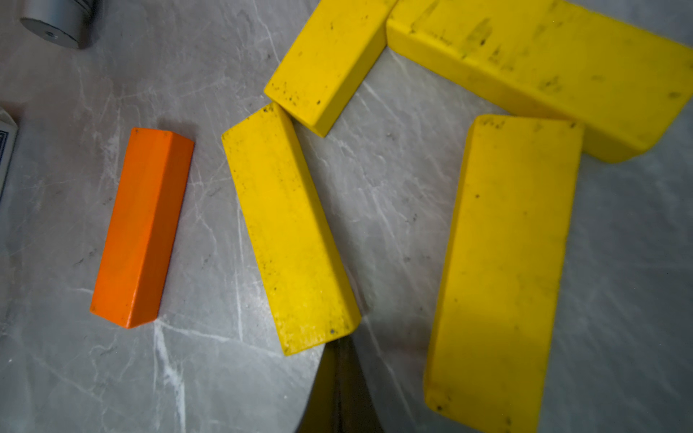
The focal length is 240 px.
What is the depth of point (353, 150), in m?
0.107
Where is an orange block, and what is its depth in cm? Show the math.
Pixel: (133, 269)
Edges: (110, 221), (174, 235)
Size in the image = sqrt((174 - 110)**2 + (235 - 221)**2) = 66 px
Physical size ~ 3.2 cm
Distance from the camera = focal length * physical size / size in the image = 240 * 3.2 / 66 = 11.6 cm
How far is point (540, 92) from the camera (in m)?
0.077
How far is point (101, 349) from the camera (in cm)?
13.5
